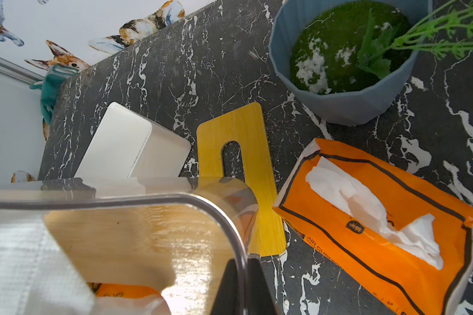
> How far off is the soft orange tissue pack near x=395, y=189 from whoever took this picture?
It's 20.6 centimeters away.
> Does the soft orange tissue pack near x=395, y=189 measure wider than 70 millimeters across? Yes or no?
Yes.
